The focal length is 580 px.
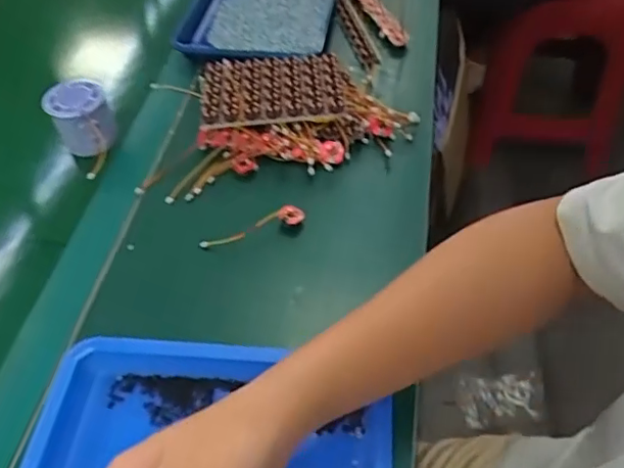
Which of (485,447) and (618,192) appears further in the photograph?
(485,447)

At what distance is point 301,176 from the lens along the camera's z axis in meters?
0.54

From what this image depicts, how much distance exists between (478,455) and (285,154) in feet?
1.11

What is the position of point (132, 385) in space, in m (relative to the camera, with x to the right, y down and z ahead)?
(-0.123, 0.104, 0.400)

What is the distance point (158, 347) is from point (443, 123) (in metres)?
1.04

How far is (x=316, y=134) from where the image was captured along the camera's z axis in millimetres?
543

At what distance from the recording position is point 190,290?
2.211 ft

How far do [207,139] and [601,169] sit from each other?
1493 mm

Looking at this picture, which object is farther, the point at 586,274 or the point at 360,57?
the point at 360,57

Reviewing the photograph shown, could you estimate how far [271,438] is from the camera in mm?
274

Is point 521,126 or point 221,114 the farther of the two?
point 521,126

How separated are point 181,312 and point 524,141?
1.12m

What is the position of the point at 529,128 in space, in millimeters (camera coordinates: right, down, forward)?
(548, -267, 1474)

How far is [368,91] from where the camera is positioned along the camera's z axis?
0.60m

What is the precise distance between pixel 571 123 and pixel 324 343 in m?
1.41

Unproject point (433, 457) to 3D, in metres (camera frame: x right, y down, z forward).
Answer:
(0.122, 0.223, 0.585)

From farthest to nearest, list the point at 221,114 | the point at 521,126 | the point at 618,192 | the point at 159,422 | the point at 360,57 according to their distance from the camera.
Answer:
1. the point at 521,126
2. the point at 360,57
3. the point at 221,114
4. the point at 159,422
5. the point at 618,192

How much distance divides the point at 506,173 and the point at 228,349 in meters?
1.34

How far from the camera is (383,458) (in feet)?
1.21

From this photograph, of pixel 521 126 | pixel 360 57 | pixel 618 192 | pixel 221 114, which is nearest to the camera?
pixel 618 192

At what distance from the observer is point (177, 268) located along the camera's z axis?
0.66m

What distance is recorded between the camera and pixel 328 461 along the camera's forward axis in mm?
363

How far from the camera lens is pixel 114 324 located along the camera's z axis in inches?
27.26
